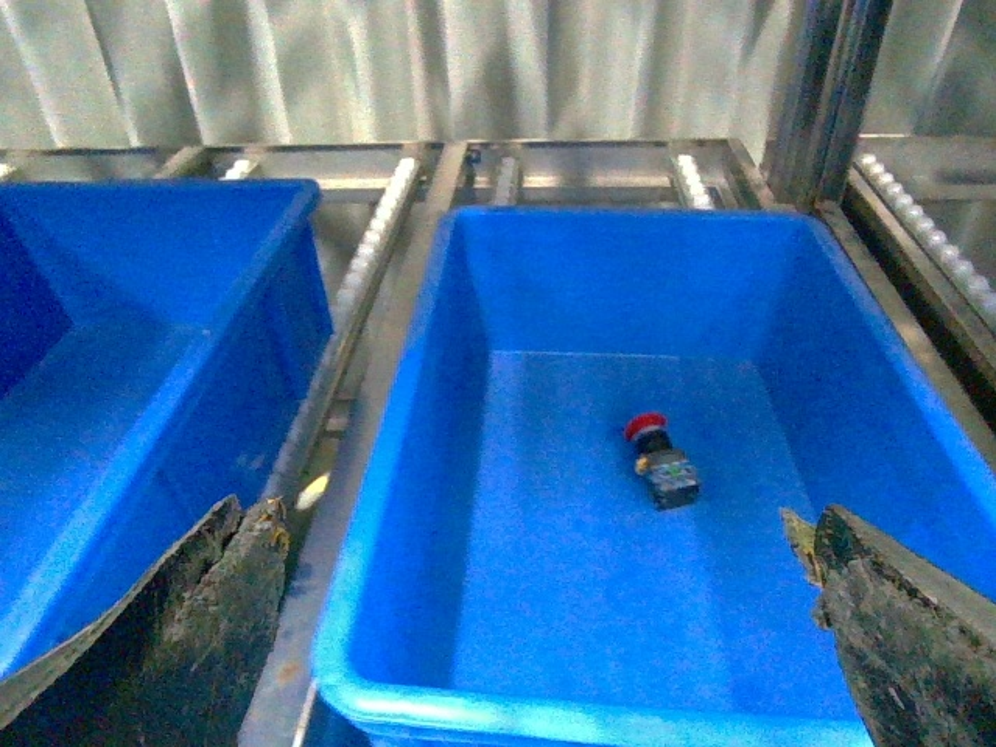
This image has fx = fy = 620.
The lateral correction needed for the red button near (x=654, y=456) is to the right.
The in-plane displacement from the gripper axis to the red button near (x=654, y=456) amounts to 4.7 inches to the right and 9.6 inches down.
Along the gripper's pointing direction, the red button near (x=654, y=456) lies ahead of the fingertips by 13.4 inches.
